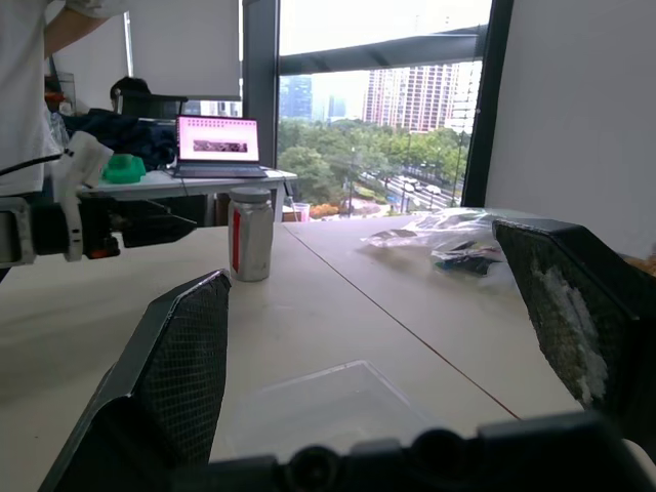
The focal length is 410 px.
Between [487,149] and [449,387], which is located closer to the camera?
[449,387]

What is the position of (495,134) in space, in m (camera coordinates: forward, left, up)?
(0.853, -0.365, 0.235)

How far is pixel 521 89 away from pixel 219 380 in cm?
92.1

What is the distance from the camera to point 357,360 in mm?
364

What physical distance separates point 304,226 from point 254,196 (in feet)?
0.934

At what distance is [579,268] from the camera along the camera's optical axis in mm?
67

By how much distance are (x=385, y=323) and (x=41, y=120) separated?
33.59 inches

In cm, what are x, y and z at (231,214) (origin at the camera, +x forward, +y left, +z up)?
(49.8, 11.3, 3.8)

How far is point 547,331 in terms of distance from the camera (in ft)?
0.259

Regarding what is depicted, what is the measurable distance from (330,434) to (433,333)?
18.5 centimetres

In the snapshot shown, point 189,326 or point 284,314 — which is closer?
point 189,326

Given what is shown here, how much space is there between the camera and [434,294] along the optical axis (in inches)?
20.21

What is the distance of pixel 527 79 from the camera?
0.815 meters

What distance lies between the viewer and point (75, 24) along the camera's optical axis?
2.755 ft

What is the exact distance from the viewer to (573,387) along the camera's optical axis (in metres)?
0.072

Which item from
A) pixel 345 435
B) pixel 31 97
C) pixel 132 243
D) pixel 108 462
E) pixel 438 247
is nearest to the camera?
pixel 108 462

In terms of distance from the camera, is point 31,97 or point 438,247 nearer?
point 438,247

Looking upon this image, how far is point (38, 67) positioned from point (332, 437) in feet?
3.165

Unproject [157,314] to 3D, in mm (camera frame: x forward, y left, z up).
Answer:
(75, 31, -13)

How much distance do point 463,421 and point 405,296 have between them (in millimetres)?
218

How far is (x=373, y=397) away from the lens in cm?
31.5

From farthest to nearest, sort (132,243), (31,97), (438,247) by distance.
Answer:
1. (31,97)
2. (438,247)
3. (132,243)

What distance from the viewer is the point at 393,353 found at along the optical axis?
382mm
